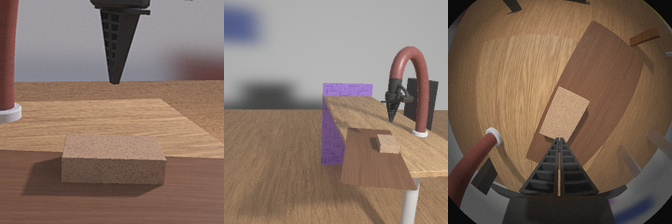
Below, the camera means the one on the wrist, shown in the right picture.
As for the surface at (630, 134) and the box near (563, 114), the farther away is the surface at (630, 134).
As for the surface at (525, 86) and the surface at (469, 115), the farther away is the surface at (469, 115).
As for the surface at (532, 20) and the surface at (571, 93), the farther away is the surface at (532, 20).
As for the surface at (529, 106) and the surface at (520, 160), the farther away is the surface at (520, 160).
